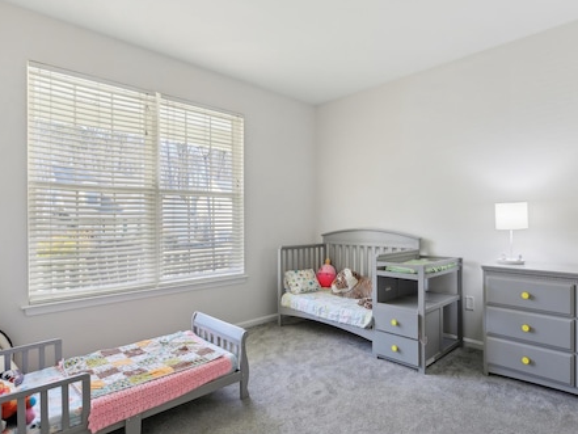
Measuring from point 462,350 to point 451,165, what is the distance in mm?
1713

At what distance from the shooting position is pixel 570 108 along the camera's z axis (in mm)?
2438

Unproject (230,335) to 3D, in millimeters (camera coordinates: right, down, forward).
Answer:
(-389, 823, 2508)

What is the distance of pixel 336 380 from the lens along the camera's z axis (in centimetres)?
254

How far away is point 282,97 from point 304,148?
0.66 meters

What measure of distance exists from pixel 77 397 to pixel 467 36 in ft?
11.8

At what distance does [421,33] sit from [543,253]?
2.03m

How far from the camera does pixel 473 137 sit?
3.03 meters

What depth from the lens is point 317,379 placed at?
2572 millimetres

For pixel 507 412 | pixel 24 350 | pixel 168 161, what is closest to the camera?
pixel 507 412

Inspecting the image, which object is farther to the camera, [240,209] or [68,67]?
[240,209]

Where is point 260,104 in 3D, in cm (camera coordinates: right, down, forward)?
(-29, -127, 407)

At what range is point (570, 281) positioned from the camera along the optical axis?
2048 millimetres

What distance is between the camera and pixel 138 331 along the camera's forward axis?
323cm

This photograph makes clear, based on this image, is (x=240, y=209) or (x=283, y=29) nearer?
(x=283, y=29)

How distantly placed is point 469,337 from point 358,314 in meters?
1.08

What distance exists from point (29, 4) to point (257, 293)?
3.01 metres

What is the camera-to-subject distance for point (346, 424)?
78.2 inches

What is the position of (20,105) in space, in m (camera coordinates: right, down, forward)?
(-1.84, -0.78, 2.77)

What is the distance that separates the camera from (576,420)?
1.80 m

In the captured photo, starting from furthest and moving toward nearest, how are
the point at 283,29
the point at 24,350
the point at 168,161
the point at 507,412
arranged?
1. the point at 168,161
2. the point at 283,29
3. the point at 24,350
4. the point at 507,412

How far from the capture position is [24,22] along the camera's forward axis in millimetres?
2795

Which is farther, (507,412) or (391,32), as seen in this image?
(391,32)
